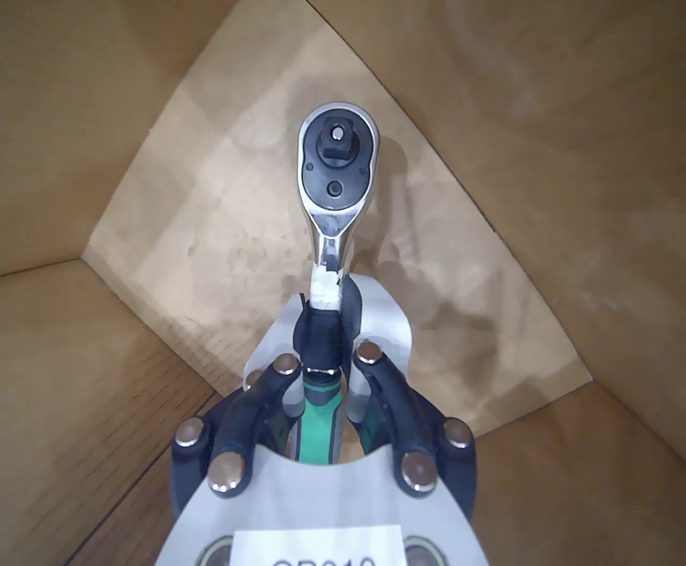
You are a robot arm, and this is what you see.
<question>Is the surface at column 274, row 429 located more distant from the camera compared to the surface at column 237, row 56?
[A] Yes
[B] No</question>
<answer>[B] No</answer>
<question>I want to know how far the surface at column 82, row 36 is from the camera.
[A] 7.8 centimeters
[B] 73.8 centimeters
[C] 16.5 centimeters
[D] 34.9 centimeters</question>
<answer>[A] 7.8 centimeters</answer>
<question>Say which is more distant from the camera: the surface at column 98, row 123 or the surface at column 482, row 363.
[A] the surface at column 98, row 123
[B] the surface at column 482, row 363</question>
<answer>[B] the surface at column 482, row 363</answer>
